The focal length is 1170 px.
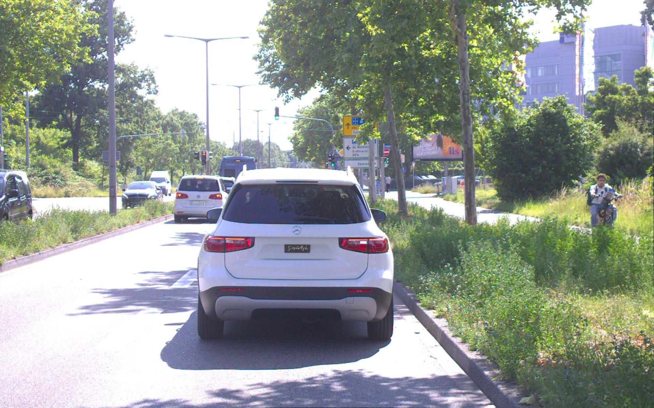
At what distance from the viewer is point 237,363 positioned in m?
9.72

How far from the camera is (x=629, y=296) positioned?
45.0 ft

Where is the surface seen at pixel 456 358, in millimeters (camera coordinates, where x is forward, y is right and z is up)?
(10136, 1143, -1370)

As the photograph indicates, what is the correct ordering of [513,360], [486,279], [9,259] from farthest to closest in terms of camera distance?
1. [9,259]
2. [486,279]
3. [513,360]

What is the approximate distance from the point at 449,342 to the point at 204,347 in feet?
7.45

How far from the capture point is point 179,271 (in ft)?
63.2

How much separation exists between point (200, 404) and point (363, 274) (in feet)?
8.92

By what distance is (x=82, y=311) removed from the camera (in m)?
13.5

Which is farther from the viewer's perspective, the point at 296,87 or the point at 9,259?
the point at 296,87

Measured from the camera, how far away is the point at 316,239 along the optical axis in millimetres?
10227

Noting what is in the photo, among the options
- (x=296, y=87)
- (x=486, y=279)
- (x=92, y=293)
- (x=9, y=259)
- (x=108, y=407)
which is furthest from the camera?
(x=296, y=87)

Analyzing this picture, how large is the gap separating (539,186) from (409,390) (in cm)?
4706

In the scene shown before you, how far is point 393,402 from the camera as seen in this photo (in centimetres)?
799

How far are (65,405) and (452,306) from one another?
14.8 ft

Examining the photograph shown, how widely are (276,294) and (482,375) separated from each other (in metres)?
2.14

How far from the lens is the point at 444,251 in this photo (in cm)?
1681

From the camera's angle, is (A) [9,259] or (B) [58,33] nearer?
(A) [9,259]

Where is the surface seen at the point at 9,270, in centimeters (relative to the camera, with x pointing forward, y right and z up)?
(1838, -498, -110)

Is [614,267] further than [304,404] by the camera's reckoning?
Yes

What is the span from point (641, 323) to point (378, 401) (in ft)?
13.4

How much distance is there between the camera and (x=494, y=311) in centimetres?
1172

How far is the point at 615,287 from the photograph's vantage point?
45.6 feet

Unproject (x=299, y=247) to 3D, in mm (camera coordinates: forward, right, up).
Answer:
(10218, -221, -413)
